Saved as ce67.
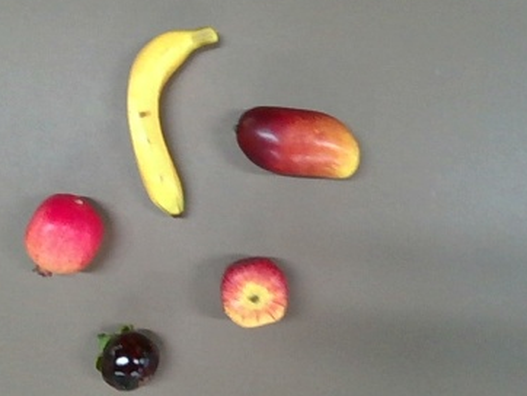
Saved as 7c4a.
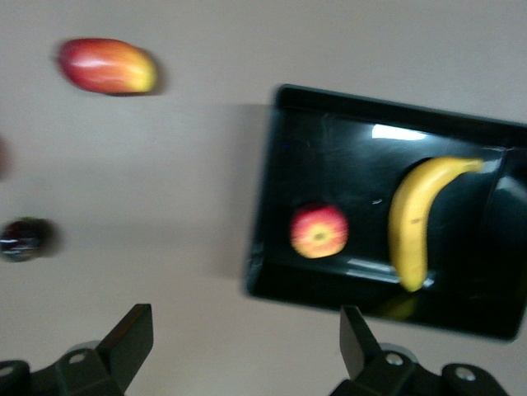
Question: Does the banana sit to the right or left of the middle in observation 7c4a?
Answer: Right

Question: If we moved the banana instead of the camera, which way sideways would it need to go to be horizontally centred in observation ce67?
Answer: Right

